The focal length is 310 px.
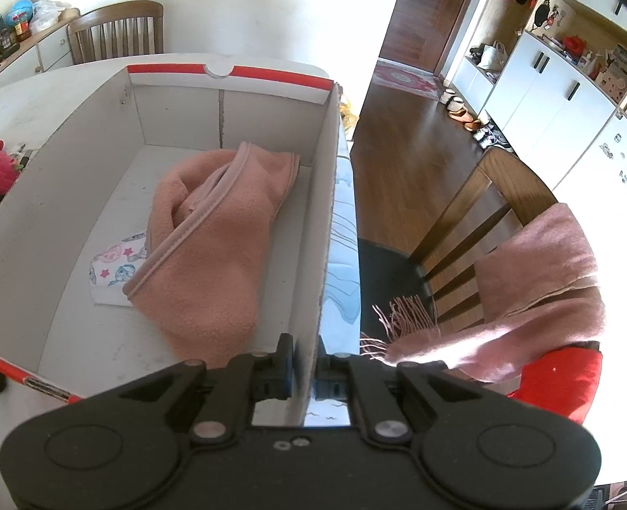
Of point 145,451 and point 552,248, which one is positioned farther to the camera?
point 552,248

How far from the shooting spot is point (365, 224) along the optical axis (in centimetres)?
126.9

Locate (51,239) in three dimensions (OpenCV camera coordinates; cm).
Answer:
(-18.7, -1.3, 16.1)

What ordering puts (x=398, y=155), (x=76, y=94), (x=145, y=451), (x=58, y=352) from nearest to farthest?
(x=145, y=451), (x=58, y=352), (x=76, y=94), (x=398, y=155)

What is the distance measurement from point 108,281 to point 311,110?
0.228 metres

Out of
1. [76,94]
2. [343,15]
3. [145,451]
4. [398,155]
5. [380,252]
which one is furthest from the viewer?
[398,155]

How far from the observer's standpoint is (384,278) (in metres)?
0.608

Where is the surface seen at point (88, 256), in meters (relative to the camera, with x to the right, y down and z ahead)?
(-0.185, -0.001, 0.205)

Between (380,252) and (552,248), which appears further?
(380,252)

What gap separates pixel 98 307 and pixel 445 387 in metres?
0.236

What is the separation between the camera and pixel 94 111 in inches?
6.71

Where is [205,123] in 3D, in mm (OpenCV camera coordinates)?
(-105, -130, 270)

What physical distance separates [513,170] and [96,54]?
1426 mm

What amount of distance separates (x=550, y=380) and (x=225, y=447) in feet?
1.242

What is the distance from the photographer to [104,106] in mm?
181

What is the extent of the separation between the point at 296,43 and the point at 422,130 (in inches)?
41.33

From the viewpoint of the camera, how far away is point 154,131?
0.268 m

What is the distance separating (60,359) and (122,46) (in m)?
1.317

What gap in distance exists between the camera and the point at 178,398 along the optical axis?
0.064 meters

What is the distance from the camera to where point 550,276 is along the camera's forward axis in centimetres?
32.8

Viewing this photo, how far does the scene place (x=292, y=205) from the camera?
0.917 ft

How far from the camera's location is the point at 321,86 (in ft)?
0.775

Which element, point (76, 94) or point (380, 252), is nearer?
point (76, 94)
